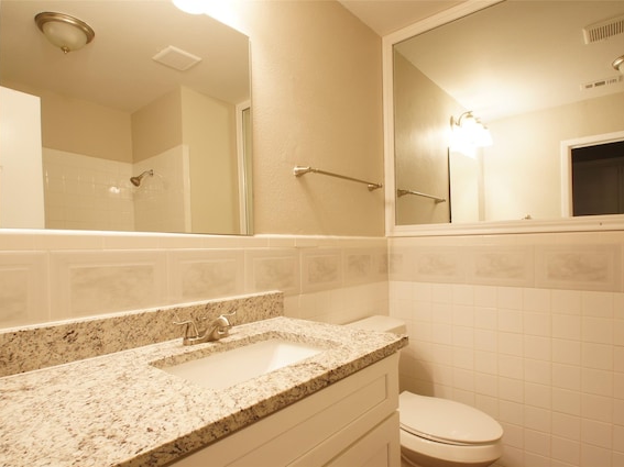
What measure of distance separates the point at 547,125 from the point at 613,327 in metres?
0.92

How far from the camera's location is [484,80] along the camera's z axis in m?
1.85

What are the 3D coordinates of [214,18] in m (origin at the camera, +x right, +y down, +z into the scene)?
(-0.32, -0.72, 1.15)

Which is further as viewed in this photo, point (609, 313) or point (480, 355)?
point (480, 355)

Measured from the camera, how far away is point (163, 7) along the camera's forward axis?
1044 mm

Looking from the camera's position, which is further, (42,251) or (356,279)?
(356,279)

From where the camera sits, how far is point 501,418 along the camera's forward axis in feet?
5.33

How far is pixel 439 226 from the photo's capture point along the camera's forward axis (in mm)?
1830

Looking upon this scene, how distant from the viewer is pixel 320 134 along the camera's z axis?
157cm

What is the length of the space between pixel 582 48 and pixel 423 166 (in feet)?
2.84

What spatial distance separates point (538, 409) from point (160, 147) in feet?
6.09

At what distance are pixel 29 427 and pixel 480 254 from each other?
172 cm

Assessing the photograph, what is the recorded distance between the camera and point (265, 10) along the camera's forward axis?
4.42 ft

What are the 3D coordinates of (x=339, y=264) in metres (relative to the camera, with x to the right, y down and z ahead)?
(0.13, 0.14, 1.60)

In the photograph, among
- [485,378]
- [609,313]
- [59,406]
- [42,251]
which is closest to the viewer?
[59,406]

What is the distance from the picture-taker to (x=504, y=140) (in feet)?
5.80

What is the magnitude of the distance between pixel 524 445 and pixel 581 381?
396mm

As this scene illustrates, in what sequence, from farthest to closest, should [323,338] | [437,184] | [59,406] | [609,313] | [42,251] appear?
[437,184]
[609,313]
[323,338]
[42,251]
[59,406]

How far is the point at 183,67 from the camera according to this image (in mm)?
1109

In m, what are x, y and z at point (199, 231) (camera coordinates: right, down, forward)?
(-0.35, -0.01, 1.09)

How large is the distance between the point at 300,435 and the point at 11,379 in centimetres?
58

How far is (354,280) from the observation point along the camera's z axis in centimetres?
170
